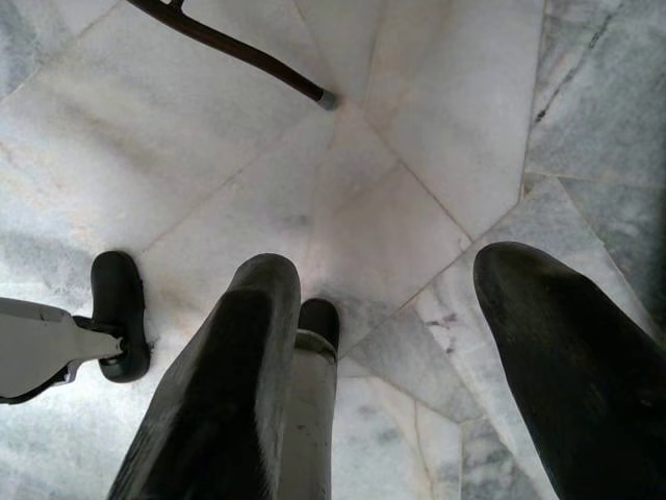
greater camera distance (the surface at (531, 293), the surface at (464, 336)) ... surface at (464, 336)
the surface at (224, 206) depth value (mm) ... 631
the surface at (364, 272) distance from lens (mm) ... 631
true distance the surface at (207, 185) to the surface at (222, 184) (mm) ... 22
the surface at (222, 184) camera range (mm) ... 631
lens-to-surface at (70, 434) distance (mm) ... 637
